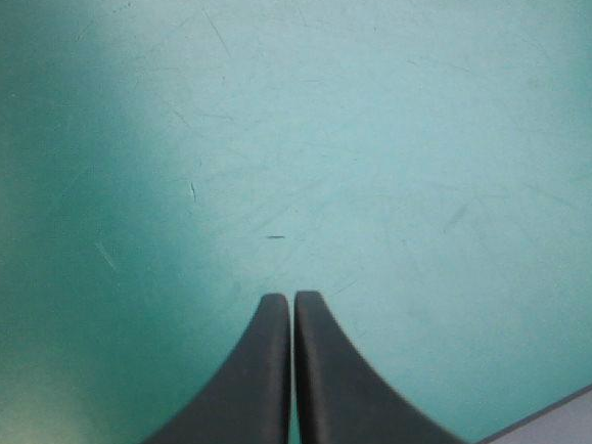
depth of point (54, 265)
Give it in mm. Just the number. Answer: 260
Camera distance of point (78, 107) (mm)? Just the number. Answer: 283
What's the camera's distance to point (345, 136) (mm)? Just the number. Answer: 289
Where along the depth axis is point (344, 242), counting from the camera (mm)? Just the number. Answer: 273
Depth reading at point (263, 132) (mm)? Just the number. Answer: 287
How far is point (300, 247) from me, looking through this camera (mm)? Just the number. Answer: 271
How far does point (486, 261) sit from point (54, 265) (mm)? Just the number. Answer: 225
